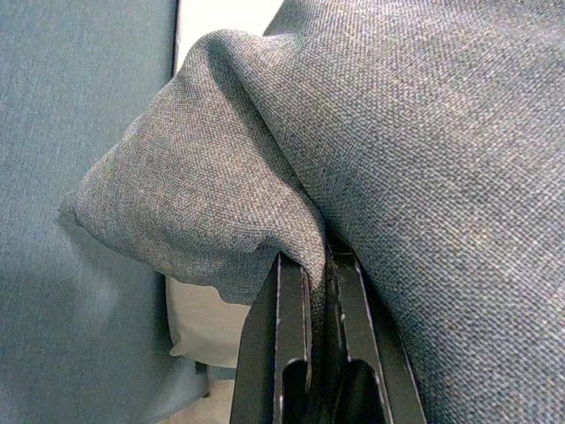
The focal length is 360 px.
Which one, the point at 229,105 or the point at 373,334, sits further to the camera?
the point at 229,105

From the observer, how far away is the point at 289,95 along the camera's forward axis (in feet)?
0.31

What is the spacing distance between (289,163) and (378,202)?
0.106ft

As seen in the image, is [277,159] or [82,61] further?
[82,61]

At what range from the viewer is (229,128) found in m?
0.11

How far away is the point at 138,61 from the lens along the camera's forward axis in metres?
0.43

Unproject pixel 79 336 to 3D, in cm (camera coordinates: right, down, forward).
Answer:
(-15.1, 9.2, 26.1)

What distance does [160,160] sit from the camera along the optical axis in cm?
11.7

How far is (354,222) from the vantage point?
0.08m

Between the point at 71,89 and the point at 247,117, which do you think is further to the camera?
the point at 71,89

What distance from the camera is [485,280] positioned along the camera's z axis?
0.212 feet

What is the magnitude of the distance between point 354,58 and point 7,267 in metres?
0.22

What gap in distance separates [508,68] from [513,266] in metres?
0.04

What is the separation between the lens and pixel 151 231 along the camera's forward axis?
4.54 inches

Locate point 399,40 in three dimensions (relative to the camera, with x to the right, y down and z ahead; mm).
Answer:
(28, -42, 89)

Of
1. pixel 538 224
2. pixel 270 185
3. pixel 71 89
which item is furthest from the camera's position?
pixel 71 89

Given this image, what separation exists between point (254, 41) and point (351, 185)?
6.0 centimetres

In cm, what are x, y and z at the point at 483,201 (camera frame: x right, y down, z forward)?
(3.8, -0.2, 6.8)

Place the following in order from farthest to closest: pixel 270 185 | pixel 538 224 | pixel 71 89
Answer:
pixel 71 89 → pixel 270 185 → pixel 538 224

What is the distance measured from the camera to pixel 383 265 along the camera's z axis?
7.6 cm

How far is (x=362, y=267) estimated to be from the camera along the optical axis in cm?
8.4

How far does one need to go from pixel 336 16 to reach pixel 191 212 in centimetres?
6.8
